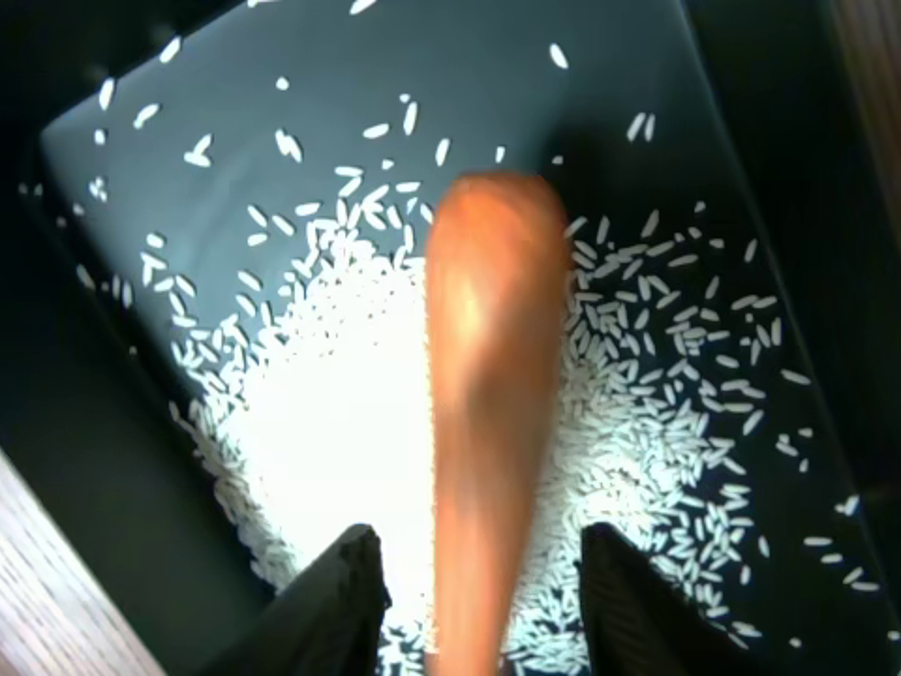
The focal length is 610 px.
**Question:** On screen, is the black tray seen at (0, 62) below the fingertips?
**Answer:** no

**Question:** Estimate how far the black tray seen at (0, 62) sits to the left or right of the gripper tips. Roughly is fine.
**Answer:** 104 millimetres left

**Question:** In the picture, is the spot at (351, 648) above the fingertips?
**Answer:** no

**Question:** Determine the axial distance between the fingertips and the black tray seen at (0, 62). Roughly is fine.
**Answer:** about 75 millimetres

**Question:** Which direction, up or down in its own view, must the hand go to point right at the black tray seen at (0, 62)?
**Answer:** up

